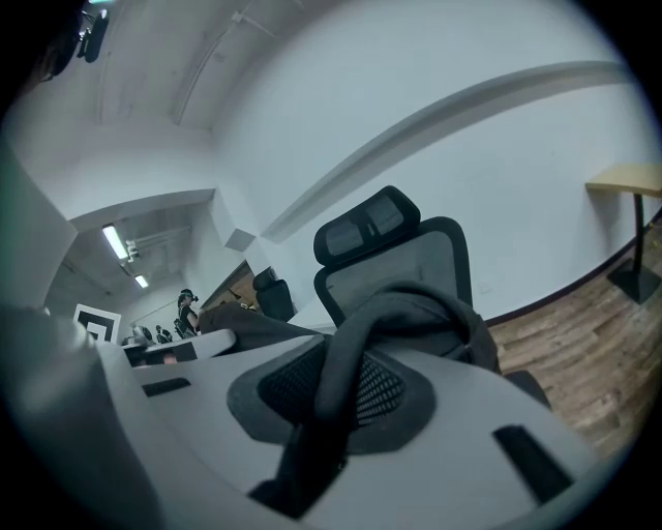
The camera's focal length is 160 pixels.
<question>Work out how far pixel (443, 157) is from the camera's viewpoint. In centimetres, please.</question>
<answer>Roughly 63.3 centimetres</answer>
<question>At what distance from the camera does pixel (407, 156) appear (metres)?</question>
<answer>Roughly 0.718 metres</answer>
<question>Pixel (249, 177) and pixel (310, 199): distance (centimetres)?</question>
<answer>Roughly 60.2 centimetres</answer>
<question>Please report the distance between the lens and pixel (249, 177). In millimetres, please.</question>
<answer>Roughly 1136 millimetres</answer>
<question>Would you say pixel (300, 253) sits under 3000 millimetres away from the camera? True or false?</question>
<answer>True</answer>
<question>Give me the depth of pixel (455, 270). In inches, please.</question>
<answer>Roughly 14.0 inches</answer>
